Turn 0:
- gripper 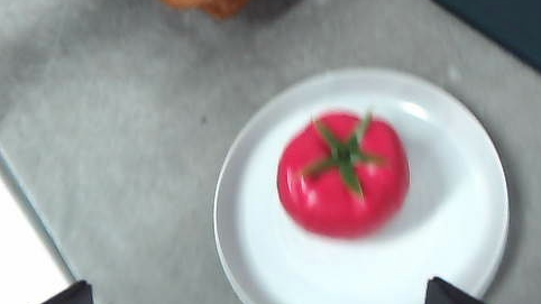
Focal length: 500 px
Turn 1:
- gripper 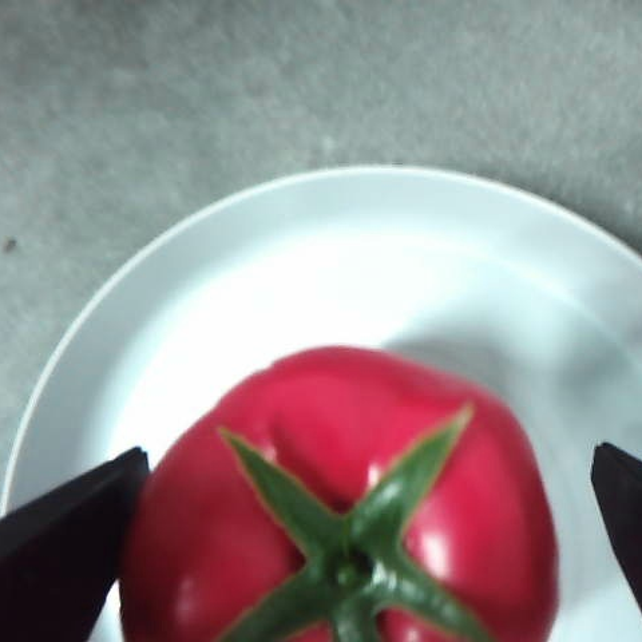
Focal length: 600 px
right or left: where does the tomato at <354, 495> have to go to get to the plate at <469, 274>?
Right

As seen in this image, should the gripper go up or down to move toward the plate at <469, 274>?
Up

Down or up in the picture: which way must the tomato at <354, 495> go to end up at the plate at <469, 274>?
Up

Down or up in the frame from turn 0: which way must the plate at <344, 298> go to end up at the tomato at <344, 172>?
Up

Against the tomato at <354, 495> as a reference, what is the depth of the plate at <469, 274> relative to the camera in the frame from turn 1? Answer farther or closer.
Farther

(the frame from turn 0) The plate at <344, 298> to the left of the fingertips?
No

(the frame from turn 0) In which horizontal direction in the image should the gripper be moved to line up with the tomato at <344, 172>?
Right

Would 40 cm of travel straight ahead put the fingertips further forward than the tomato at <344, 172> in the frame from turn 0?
Yes

